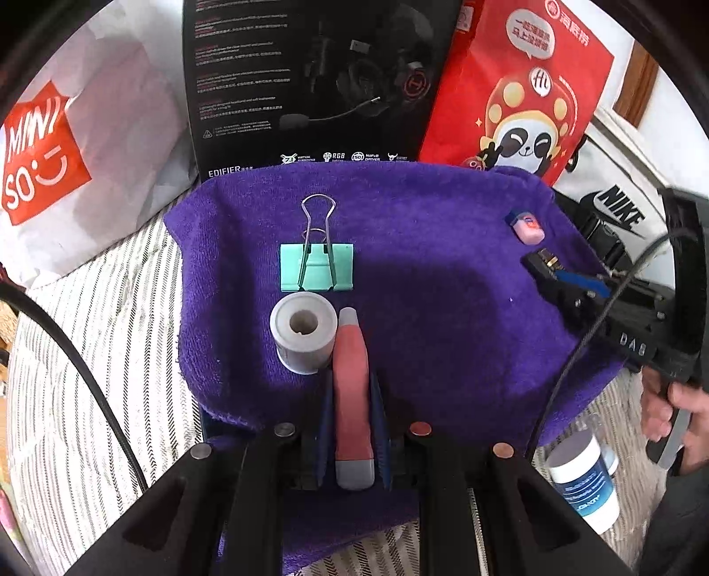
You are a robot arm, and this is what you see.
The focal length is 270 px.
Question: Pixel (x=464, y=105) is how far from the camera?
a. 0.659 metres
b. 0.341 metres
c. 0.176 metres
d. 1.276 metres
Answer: c

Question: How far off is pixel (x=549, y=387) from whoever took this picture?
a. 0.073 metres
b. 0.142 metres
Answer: b

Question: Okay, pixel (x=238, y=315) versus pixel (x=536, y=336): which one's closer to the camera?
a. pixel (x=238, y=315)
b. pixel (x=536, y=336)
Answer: a

